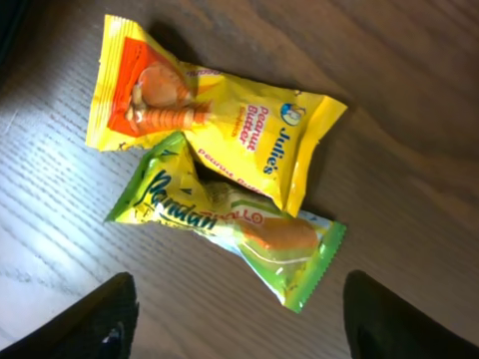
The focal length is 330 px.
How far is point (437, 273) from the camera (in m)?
0.198
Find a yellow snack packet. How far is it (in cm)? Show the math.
Location: (252, 124)
Edges: (98, 78), (309, 160)
Apparent size = √((309 - 98)² + (160 - 78)²) = 226 px
Actual size ≈ 11.1 cm
Distance from the camera = focal length × actual size / apparent size = 330 × 11.1 / 226 = 16.2 cm
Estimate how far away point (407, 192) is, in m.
0.188
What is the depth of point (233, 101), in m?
0.158
